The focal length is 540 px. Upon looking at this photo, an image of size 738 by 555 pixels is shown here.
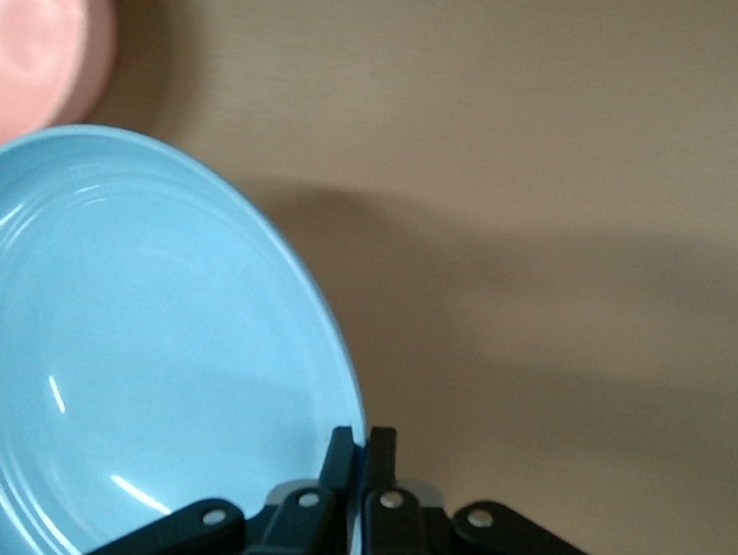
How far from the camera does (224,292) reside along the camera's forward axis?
0.16 metres

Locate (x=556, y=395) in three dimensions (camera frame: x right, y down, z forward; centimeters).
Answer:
(10.0, 6.3, 28.2)

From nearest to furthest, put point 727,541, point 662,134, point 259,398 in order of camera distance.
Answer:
point 259,398
point 662,134
point 727,541

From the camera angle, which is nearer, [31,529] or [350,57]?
[31,529]

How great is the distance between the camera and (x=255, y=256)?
15.5 centimetres

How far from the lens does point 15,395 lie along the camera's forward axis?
0.18 meters

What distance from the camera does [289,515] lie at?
0.12 metres

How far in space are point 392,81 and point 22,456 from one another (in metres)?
0.21

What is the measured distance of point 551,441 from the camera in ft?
0.94

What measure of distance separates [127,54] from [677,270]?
30.5 cm

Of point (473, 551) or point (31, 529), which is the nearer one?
point (473, 551)

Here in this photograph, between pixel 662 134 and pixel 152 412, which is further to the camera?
pixel 662 134

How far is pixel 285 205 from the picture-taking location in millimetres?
286

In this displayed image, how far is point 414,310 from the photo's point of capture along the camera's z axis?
28.5cm

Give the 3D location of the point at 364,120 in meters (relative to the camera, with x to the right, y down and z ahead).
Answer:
(-0.002, -0.079, 0.270)

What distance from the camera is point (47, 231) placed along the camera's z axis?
16.8cm

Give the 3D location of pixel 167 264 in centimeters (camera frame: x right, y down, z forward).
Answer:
(-5.8, -0.4, 16.0)

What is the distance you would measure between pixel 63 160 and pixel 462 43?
183 mm

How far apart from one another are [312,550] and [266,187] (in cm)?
21.5

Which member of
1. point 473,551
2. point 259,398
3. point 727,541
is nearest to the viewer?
point 473,551

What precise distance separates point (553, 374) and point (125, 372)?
20.6 cm

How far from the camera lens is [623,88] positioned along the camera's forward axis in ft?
0.81

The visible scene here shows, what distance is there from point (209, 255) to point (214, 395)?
0.136ft
